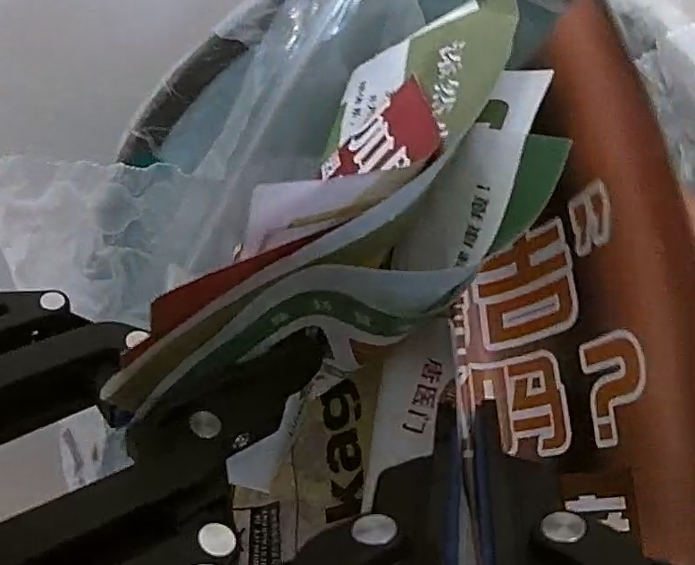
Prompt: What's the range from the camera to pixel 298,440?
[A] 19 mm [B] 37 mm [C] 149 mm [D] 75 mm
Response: [C]

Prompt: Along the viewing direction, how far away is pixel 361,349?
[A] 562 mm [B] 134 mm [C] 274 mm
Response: [B]

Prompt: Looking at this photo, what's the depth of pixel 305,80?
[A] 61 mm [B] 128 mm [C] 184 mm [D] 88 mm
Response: [C]

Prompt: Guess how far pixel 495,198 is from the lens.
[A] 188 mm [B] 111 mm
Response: [B]

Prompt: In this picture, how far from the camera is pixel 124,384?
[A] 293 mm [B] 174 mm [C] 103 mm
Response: [C]

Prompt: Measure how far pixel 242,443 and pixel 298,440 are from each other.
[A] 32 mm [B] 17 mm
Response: [A]

